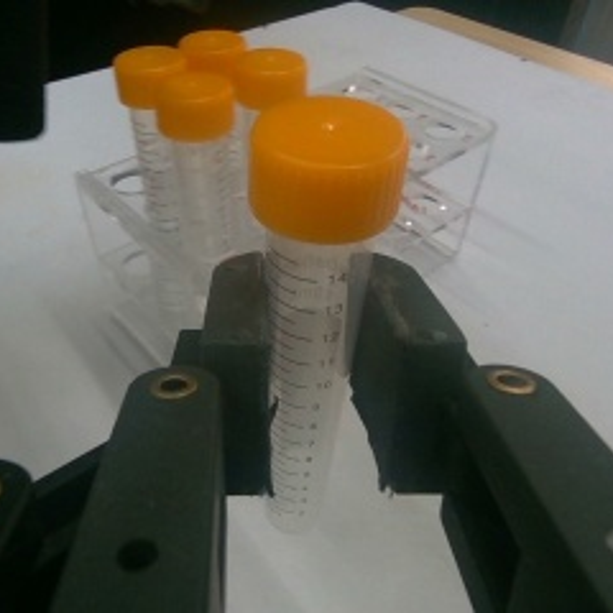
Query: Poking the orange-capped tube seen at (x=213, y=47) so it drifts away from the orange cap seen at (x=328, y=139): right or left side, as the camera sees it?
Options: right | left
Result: right
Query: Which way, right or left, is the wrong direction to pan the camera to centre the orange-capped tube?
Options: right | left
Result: right
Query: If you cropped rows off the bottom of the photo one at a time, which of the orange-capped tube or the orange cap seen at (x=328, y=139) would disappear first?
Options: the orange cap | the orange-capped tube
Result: the orange cap
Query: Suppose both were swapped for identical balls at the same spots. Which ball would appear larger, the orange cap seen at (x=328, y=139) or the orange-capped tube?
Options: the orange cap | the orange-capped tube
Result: the orange cap
